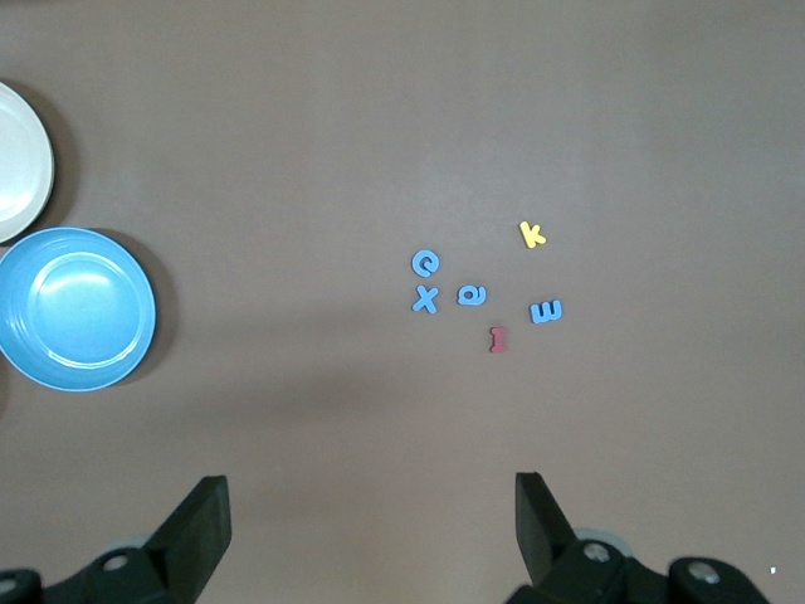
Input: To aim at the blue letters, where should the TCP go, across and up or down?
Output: Relative to where the gripper currently aims, the blue letters lies 8.8 cm to the right and 2.5 cm up.
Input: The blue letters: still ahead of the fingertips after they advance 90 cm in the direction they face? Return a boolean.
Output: false
